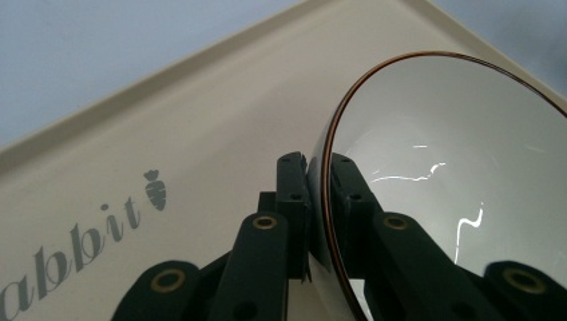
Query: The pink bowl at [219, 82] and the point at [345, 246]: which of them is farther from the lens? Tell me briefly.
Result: This photo doesn't show any pink bowl.
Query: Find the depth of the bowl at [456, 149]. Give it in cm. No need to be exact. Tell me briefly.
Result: That's 12 centimetres.
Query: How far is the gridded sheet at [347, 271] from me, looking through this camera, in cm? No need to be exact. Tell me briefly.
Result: I don't see a gridded sheet.
